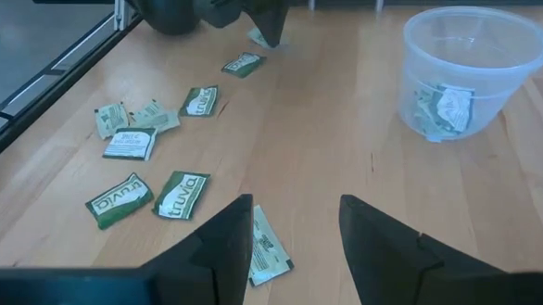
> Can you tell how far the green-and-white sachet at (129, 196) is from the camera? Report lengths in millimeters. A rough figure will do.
272
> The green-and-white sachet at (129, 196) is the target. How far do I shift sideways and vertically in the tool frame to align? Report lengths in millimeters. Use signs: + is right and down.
[-135, 65]
